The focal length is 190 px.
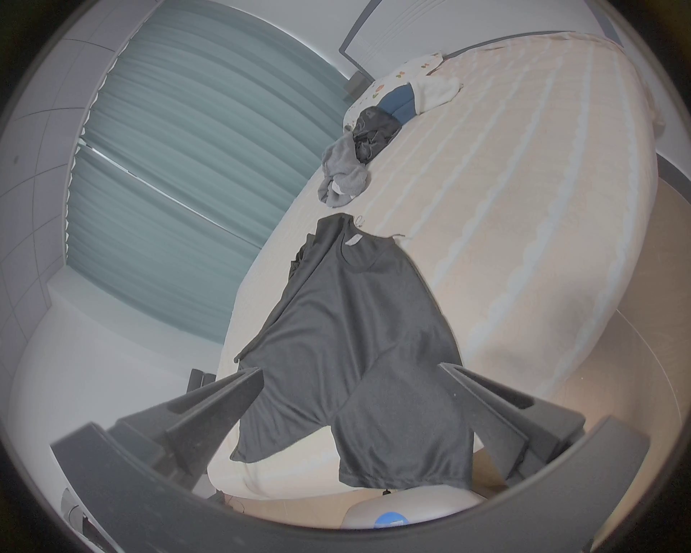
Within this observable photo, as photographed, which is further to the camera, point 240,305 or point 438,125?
point 240,305

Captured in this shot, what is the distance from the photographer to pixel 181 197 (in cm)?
122.9

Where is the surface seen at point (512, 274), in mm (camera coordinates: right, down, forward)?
(148, -2, 129)

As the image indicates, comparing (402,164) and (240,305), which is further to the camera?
(240,305)

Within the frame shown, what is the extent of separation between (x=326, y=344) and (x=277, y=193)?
158.4 centimetres

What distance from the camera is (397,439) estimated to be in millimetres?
136

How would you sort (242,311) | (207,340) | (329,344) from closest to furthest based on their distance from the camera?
1. (329,344)
2. (242,311)
3. (207,340)

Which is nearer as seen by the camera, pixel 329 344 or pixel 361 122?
pixel 329 344

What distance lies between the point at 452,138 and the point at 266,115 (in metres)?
1.569

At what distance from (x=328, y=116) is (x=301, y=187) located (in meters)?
0.658

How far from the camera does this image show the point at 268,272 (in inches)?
31.60

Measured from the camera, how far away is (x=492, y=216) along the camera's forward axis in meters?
0.163

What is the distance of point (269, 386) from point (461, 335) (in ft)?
1.244

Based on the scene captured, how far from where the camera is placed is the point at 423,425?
12.8 cm

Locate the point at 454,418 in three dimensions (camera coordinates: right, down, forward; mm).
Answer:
(89, 115, 115)

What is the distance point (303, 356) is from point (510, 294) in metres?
0.308

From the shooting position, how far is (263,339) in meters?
0.479

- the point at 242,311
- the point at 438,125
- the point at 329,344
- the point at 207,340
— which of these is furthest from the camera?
the point at 207,340

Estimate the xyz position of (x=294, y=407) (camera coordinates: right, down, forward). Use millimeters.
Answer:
(-84, 214, 263)

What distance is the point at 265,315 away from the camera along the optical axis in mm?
567

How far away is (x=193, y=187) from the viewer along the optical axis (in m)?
1.233

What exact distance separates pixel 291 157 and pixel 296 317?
1500 mm

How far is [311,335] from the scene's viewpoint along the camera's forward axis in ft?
1.048
